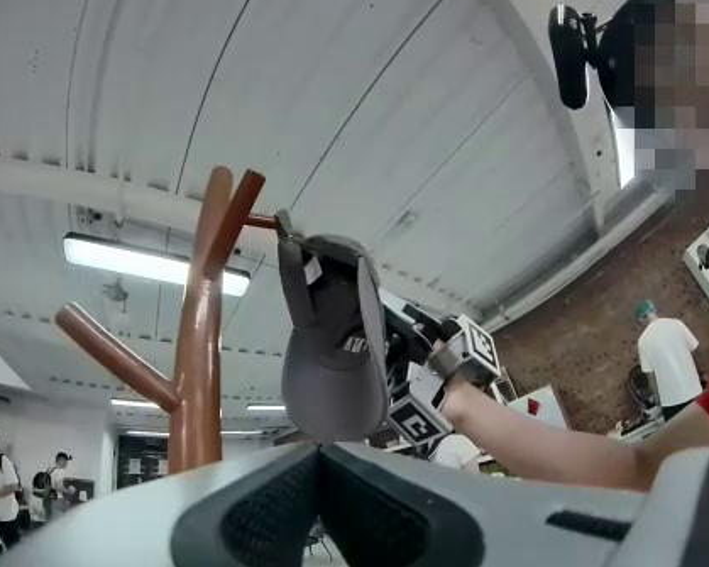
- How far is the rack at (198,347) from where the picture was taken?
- Approximately 0.15 metres
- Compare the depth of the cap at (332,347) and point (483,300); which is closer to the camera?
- The cap at (332,347)
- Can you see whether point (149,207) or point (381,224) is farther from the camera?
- Point (381,224)
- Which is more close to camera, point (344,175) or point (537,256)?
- Point (344,175)
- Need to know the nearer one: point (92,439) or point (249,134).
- Point (249,134)
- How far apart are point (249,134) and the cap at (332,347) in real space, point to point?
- Approximately 1.44 metres
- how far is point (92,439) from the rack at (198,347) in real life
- Approximately 6.07 metres
